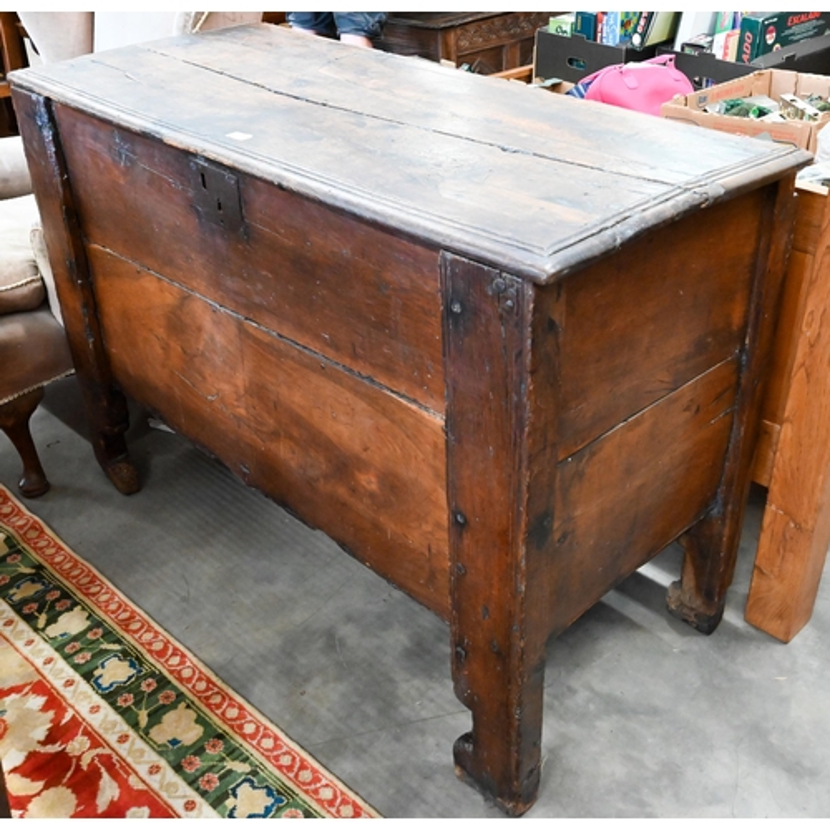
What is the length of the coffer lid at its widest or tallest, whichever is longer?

1.12 meters.

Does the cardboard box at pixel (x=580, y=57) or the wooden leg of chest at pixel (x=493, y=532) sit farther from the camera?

The cardboard box.

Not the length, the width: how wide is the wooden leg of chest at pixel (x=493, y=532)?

0.13 meters.

